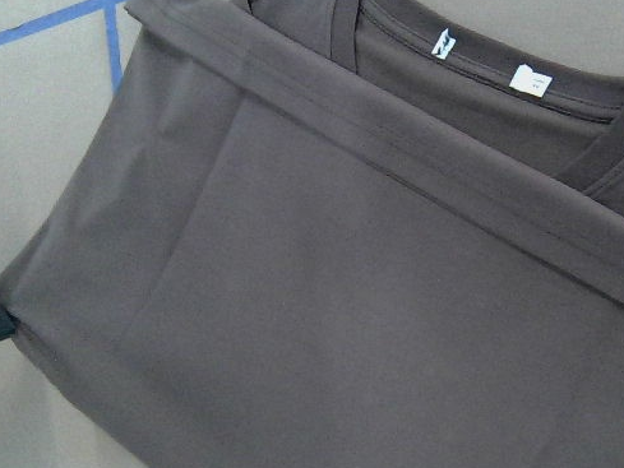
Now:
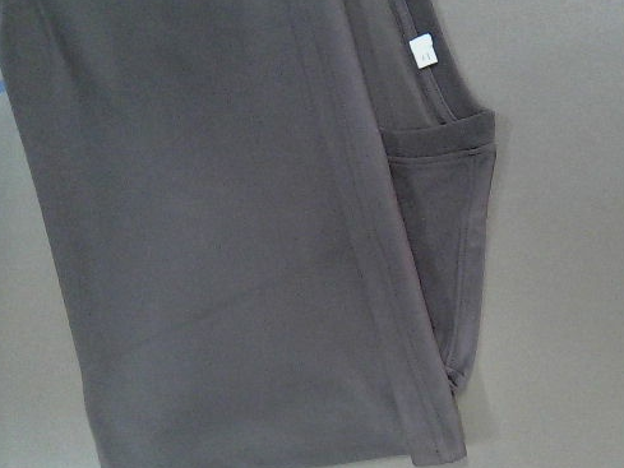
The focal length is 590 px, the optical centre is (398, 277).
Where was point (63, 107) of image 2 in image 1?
out of view
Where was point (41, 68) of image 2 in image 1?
out of view
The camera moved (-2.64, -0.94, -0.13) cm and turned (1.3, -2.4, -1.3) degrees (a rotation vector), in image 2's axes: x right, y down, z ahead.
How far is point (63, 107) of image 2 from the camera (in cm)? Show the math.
In image 1: out of view, so can't triangulate
Estimated depth ≈ 47.5 cm
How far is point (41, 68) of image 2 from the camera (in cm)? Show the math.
In image 1: out of view, so can't triangulate
Estimated depth ≈ 48.4 cm
